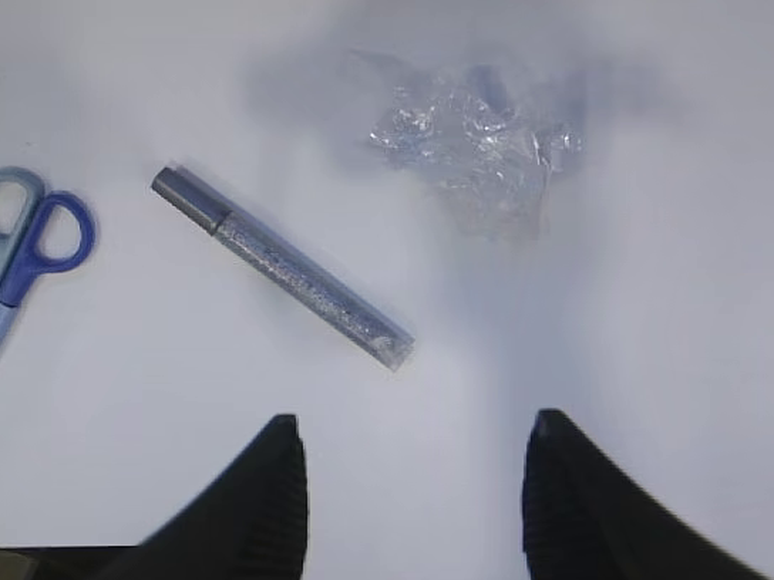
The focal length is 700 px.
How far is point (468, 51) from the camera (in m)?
0.29
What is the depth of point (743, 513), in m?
0.32
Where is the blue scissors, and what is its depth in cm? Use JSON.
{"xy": [14, 262], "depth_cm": 30.5}
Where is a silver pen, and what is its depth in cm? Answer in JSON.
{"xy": [242, 235], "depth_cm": 29.6}
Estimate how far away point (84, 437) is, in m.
0.32
